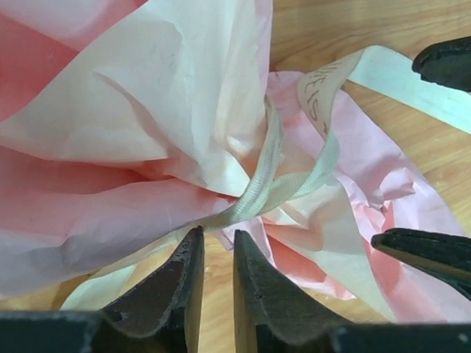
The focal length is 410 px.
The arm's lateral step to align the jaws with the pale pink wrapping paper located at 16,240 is 4.6 cm left.
